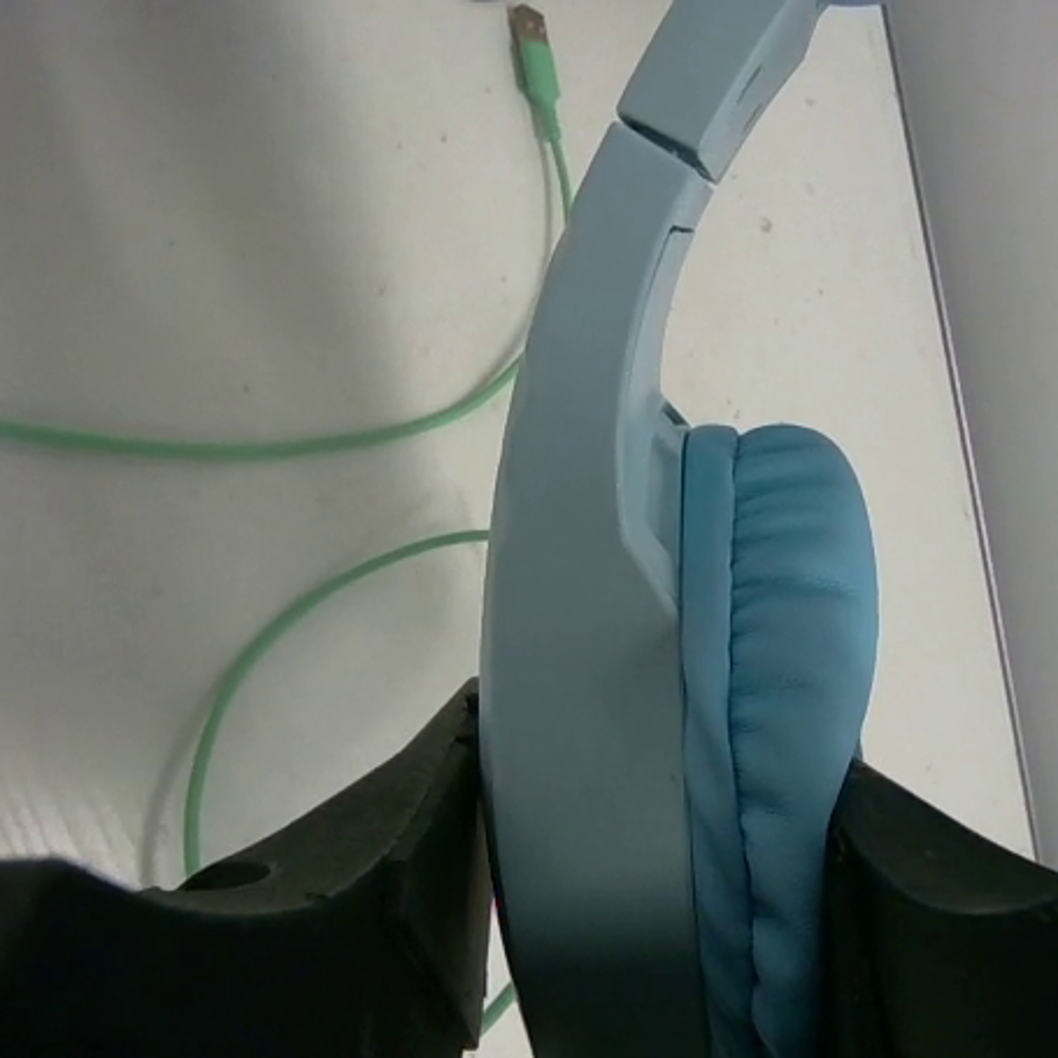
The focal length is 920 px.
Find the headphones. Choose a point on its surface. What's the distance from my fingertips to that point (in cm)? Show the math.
Where the fingertips would meet: at (624, 708), depth ≈ 14.9 cm
Headphones: at (680, 633), depth ≈ 9.5 cm
Ahead = object depth − fingertip depth = 9.5 − 14.9 = -5.4 cm
Right of the fingertips ≈ 0.6 cm
Down from the fingertips ≈ -1.6 cm
Distance = √(ahead² + right² + down²) = √((-5.4)² + 0.6² + (-1.6)²) = 5.7 cm
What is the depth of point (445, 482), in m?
0.272
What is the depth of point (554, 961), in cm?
9.7
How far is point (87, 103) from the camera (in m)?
0.203
